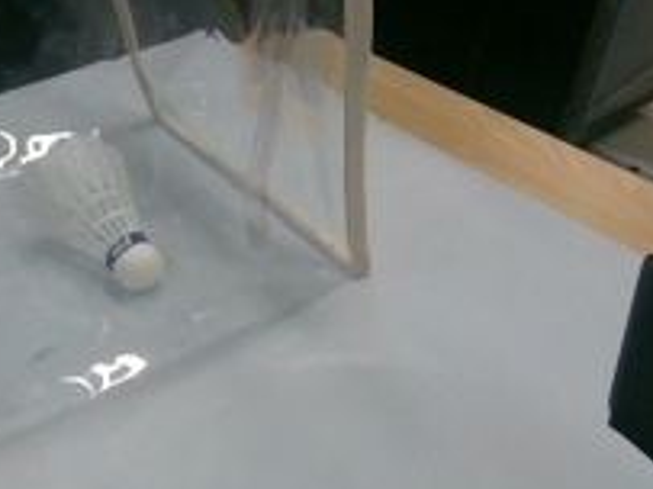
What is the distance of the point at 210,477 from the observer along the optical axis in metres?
0.260

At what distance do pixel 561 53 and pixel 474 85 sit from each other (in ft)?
0.551

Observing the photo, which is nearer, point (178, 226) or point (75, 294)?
point (75, 294)

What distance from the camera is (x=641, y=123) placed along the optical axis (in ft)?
6.301

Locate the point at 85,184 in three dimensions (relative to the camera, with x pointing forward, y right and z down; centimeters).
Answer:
(33.7, -12.0, -3.0)

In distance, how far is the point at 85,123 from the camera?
1.552ft

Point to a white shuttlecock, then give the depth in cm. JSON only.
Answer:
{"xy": [101, 207], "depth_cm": 33.8}

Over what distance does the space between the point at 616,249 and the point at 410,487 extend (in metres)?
0.188

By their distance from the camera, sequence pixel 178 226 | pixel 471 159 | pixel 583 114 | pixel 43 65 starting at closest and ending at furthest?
pixel 178 226 → pixel 43 65 → pixel 471 159 → pixel 583 114

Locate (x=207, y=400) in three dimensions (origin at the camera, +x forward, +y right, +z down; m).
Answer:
(0.290, -0.051, 0.066)

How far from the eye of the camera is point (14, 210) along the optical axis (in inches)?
15.33

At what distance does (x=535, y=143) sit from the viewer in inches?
20.09

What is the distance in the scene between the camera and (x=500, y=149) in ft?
1.646

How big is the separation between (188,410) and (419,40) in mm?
1320

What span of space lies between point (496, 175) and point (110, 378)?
0.291 meters

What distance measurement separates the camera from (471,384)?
307 mm

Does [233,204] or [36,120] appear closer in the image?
[233,204]

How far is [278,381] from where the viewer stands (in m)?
0.300
